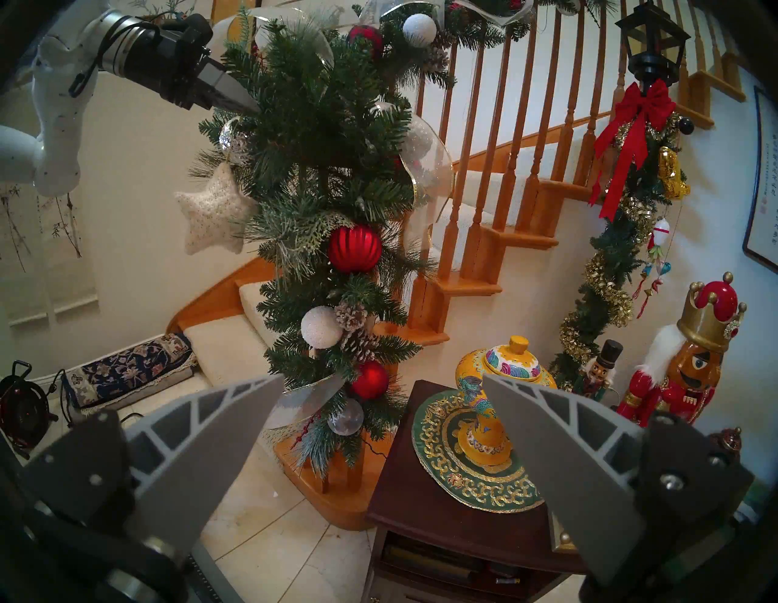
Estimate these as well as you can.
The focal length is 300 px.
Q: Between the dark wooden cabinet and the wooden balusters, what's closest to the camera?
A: the dark wooden cabinet
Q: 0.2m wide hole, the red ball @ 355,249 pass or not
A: yes
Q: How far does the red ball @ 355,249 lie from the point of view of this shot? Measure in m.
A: 0.395m
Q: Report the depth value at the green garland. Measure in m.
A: 0.416m
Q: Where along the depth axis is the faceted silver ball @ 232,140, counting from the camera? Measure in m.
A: 0.405m
